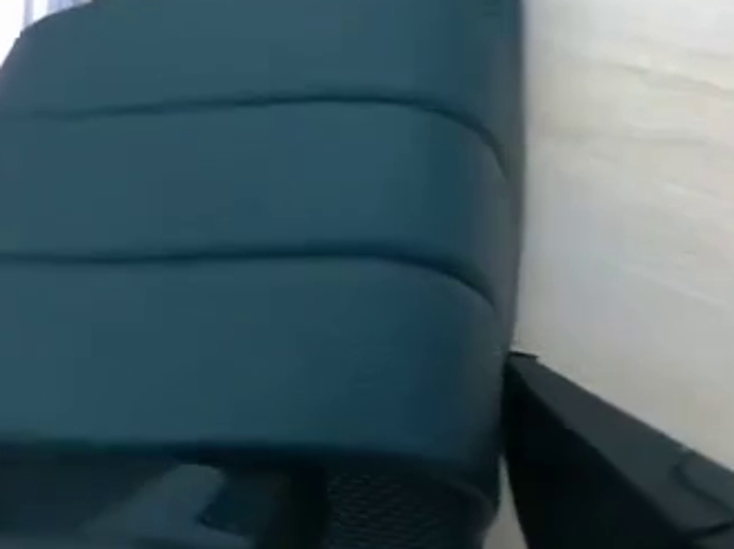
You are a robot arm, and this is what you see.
In camera coordinates, the sole near (485, 461) has a depth of 9 cm.
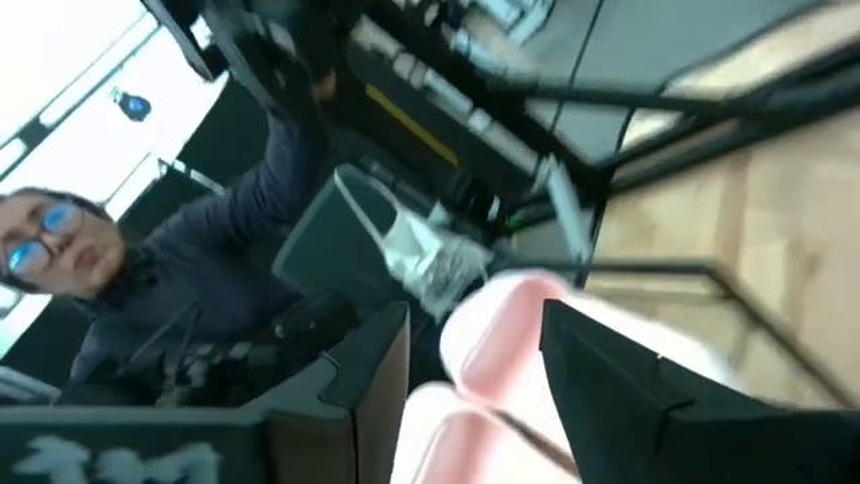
In camera coordinates, the pink slide near (518, 330) has a depth of 29 cm.
